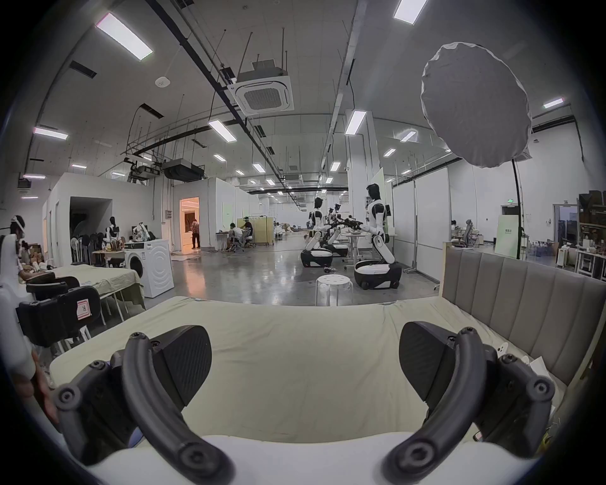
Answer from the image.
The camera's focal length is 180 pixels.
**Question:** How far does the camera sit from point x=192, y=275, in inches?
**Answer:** 136 in

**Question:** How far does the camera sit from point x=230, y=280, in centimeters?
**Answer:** 324 cm

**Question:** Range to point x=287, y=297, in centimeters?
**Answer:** 242 cm

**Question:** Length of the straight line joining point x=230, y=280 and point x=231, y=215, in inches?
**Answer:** 212 in

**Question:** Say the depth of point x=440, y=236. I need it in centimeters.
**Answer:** 228 cm

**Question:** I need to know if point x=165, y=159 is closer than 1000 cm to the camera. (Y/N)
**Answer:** Y

